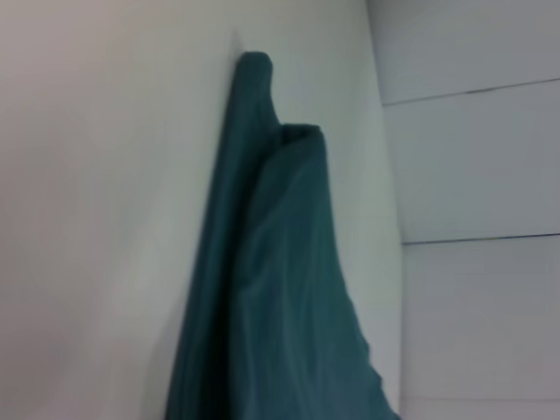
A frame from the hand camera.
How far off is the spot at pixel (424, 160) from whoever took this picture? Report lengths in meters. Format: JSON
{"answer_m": 1.090}
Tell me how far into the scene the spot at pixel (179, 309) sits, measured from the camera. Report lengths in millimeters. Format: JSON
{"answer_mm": 211}
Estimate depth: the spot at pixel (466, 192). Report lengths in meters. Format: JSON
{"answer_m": 1.127}
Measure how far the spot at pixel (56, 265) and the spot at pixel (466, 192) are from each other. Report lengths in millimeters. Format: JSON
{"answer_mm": 1074}
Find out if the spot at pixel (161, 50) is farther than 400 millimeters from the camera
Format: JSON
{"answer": false}
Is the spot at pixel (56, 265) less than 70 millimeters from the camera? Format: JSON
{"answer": false}
